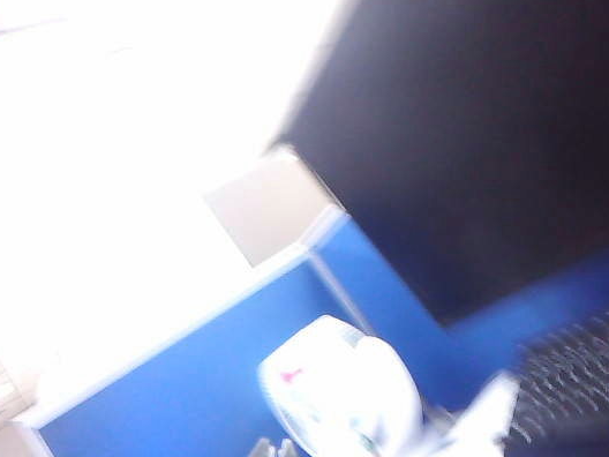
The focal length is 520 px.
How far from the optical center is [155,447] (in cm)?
86.8

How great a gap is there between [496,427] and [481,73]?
43.2 centimetres

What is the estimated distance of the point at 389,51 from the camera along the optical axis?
22.29 inches

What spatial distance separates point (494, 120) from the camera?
0.52m

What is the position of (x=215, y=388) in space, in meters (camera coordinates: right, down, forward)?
(-0.162, 0.291, 0.955)

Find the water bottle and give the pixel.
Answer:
[340,411]

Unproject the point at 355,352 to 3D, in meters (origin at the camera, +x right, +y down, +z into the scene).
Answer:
(0.083, 0.201, 0.843)

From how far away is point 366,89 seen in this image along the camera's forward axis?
61.4cm

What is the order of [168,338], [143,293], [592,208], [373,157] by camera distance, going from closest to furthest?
[592,208] < [373,157] < [168,338] < [143,293]

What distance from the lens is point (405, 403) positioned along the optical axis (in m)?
0.83

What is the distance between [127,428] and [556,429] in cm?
66.4

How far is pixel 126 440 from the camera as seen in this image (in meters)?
0.86

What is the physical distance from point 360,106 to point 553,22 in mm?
241

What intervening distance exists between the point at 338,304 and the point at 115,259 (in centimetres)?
310.2

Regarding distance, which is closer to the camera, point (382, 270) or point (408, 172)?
point (408, 172)

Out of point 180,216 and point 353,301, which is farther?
point 180,216

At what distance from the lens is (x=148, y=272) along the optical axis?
3817mm

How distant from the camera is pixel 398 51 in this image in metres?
0.56
